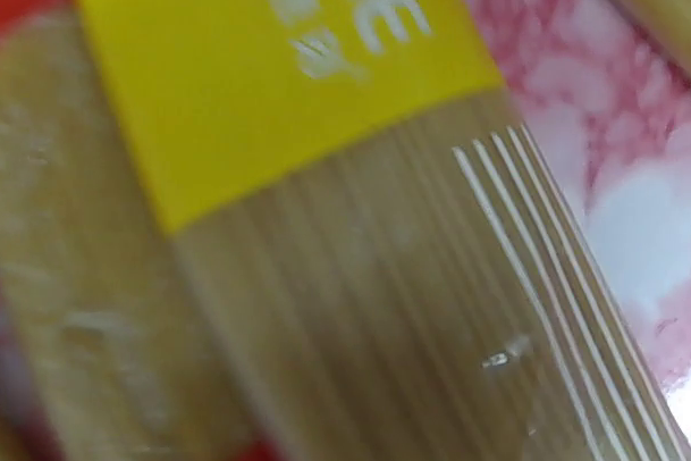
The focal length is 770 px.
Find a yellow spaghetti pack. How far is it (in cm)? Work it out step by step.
Position in the image: (389, 265)
Endpoints: (181, 260), (506, 94)
Size in pixels = √((506 - 181)² + (260 - 94)²) = 365 px
True size ≈ 7.7 cm
Depth = focal length · true size / size in pixels = 770 · 7.7 / 365 = 16.2 cm
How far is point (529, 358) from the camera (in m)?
0.151
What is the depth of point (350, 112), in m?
0.155
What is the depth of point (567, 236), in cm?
16.0
